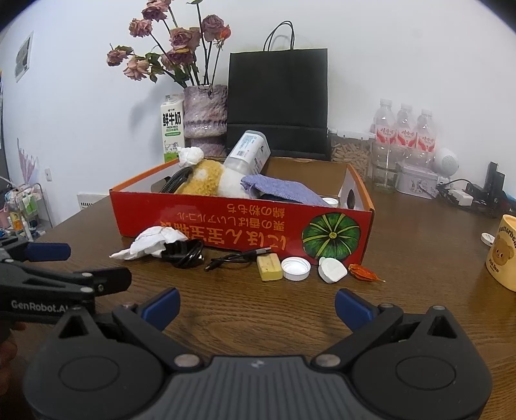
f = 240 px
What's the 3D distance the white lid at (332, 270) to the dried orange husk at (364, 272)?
Roughly 3.5 centimetres

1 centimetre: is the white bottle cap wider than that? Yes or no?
Yes

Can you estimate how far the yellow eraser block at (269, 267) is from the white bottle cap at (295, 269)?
Roughly 2.7 centimetres

